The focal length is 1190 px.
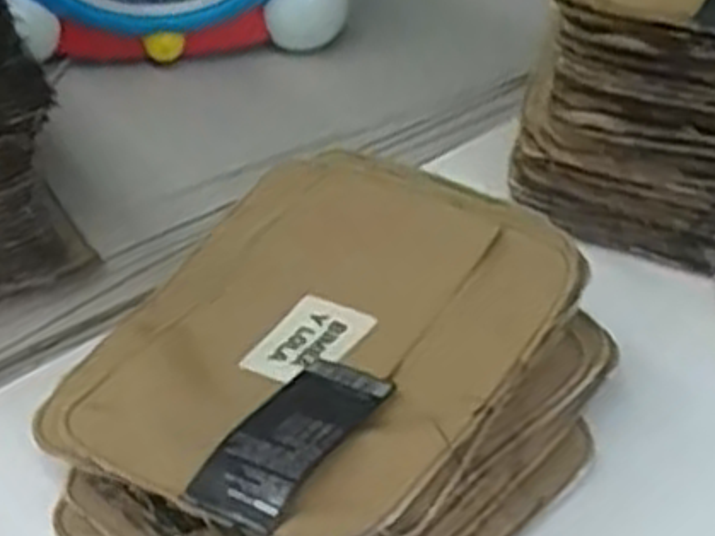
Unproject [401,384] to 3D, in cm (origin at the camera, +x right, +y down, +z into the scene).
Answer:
(1.6, 4.4, 44.7)

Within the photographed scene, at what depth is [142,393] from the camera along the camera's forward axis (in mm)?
440

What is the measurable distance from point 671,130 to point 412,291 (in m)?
0.146

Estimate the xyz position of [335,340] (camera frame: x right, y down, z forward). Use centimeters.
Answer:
(-0.9, 2.9, 47.0)

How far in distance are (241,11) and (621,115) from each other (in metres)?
0.279

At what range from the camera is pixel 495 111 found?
72.3 cm

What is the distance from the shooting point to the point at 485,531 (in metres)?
0.454

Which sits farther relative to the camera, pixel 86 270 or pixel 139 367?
pixel 86 270

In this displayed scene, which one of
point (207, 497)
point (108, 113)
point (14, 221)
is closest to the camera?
point (207, 497)

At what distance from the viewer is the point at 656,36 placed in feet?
1.724

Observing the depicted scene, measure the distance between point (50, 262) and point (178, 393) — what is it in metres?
0.159

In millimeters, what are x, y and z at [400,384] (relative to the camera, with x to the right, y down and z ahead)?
(16, 44, 446)

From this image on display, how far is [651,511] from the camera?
0.475 meters

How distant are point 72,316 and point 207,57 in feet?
0.809

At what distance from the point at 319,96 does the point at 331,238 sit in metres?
0.300

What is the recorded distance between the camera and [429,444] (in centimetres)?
41.5

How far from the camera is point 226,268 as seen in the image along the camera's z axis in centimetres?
50.2

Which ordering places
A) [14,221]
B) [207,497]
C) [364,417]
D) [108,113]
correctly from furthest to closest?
[108,113], [14,221], [364,417], [207,497]

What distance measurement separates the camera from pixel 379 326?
0.473 meters

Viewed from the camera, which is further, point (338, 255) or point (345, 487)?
point (338, 255)

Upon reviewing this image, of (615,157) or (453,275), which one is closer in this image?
(453,275)

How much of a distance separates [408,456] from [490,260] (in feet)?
0.369

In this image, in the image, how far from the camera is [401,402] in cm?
43.9
